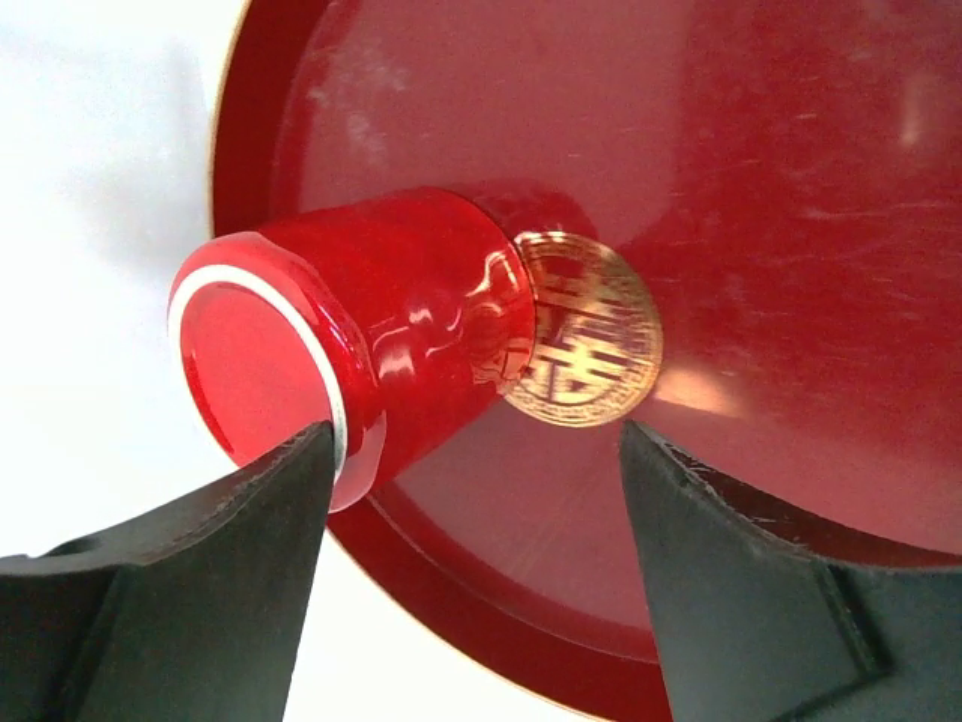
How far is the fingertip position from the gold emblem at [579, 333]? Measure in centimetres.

The distance from the fingertips to the gold emblem at [579, 333] is 6.7 centimeters.

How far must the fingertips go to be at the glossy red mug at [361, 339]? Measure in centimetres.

From the fingertips, the distance to the glossy red mug at [361, 339] comes to 3.8 centimeters.

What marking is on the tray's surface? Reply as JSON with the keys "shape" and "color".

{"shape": "round", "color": "gold"}

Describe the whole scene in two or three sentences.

A glossy red cup-like object lies on its side on a round, dark red tray with a gold emblem. The tray rests on a white surface. Two dark gripper fingers reach in from the bottom of the view.

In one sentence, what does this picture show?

A robot's gripper is positioned over a shiny red cup-like object tipped on its side on a red tray.

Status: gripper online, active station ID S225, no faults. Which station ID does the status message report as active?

S225

